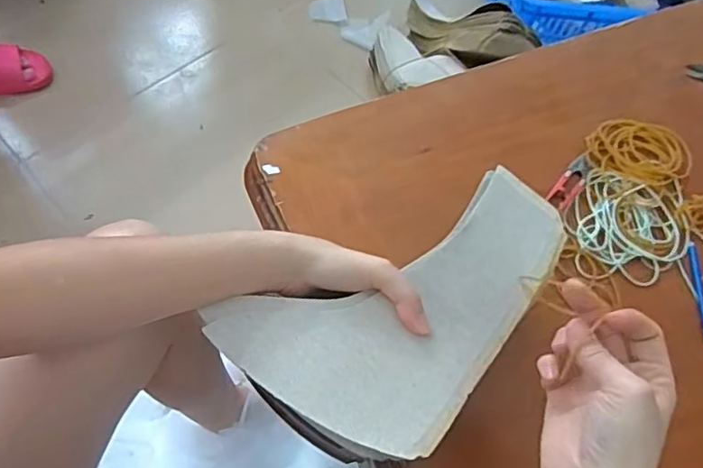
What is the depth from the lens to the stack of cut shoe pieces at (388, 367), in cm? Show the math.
Opposite edges: (235, 365), (558, 210)
True size across the view: about 25.4 cm
Size in the image = sqrt((558 - 235)^2 + (365 - 210)^2) = 358 px
Focal length: about 590 px
Depth = focal length * true size / size in the image = 590 * 25.4 / 358 = 41.9 cm
